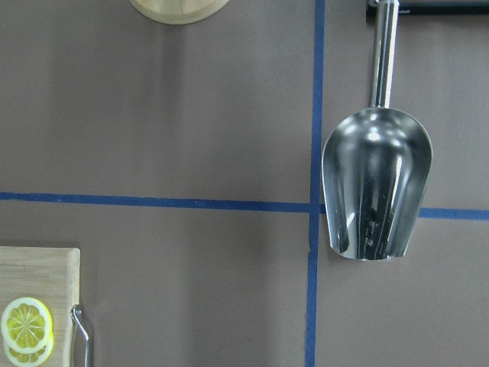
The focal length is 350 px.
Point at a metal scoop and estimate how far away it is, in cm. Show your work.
Pixel: (377, 153)
Edges: (341, 122), (430, 141)
Size in the image = sqrt((430 - 341)**2 + (141 - 122)**2) = 91 px
Physical size ~ 8.0 cm
Depth = focal length * physical size / size in the image = 350 * 8.0 / 91 = 30.8 cm
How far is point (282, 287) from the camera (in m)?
0.370
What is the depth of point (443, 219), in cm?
35.3
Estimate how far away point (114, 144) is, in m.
0.403
